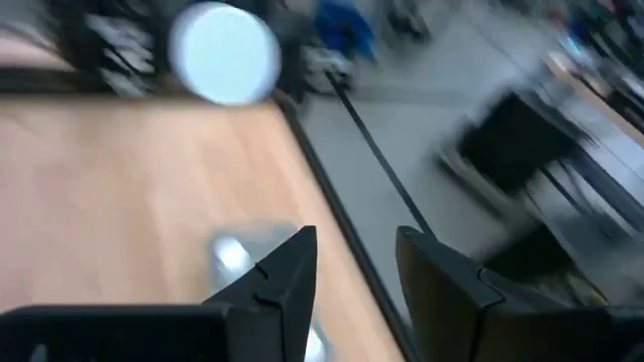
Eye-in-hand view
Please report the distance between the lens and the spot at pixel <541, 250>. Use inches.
It's 56.6 in away.
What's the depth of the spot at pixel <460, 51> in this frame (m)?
It's roughly 4.112 m from the lens.
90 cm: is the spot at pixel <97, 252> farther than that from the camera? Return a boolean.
false
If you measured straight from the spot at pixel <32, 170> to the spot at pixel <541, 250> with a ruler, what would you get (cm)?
roughly 173.6 cm
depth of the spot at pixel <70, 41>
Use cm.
Estimated at 49.4 cm.
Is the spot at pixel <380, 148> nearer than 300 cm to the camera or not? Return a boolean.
true
